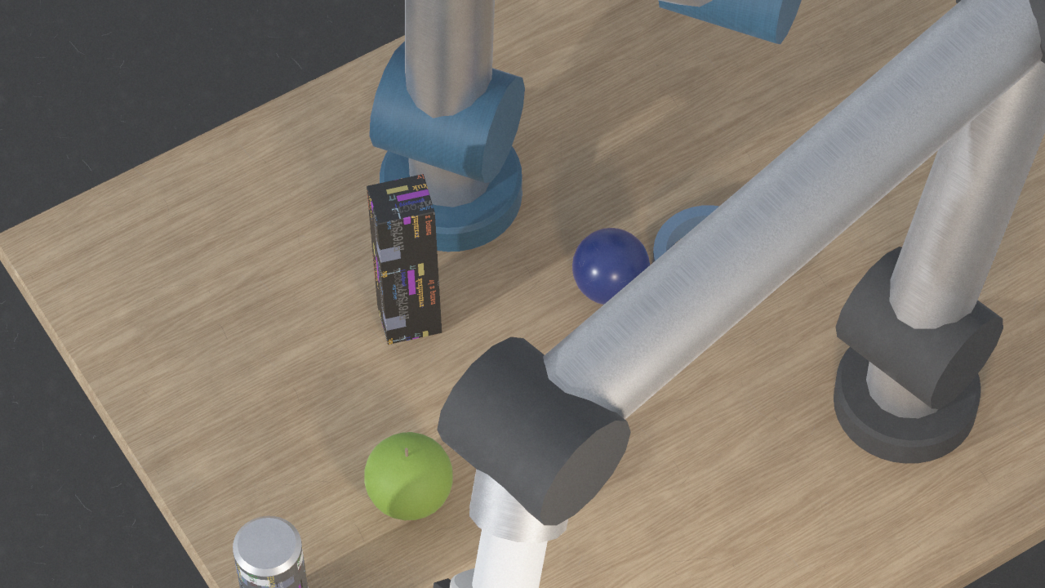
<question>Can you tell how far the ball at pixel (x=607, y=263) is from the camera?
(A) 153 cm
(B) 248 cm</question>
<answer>B</answer>
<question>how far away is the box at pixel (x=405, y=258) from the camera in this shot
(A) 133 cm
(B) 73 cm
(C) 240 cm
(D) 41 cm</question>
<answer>C</answer>
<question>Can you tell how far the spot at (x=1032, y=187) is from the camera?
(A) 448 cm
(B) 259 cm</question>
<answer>B</answer>
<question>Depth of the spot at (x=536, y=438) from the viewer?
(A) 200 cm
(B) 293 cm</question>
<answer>A</answer>
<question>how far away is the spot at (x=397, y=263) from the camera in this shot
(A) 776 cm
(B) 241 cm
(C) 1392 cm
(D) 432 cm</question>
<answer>B</answer>
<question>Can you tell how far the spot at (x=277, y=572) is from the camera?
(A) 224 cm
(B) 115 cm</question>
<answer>A</answer>
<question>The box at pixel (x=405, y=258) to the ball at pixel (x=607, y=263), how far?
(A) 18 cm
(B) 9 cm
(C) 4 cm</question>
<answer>A</answer>
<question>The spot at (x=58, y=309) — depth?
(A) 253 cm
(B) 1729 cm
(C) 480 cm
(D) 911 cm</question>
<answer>A</answer>
